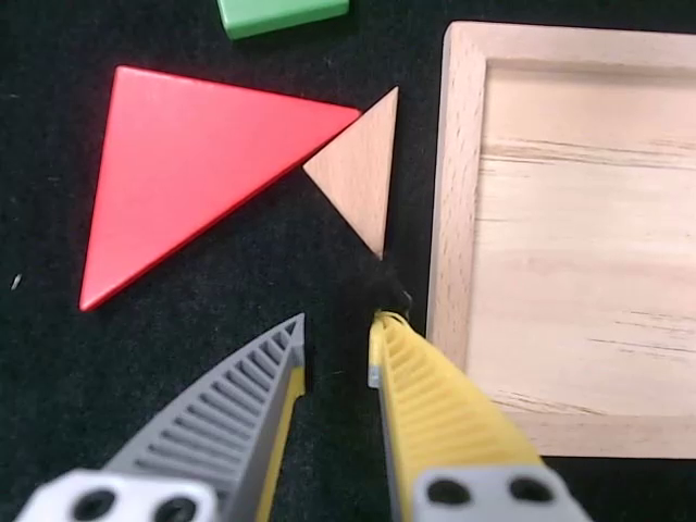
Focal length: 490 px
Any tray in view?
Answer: yes
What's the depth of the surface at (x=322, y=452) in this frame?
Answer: In camera coordinates, the surface at (x=322, y=452) has a depth of 5.8 inches.
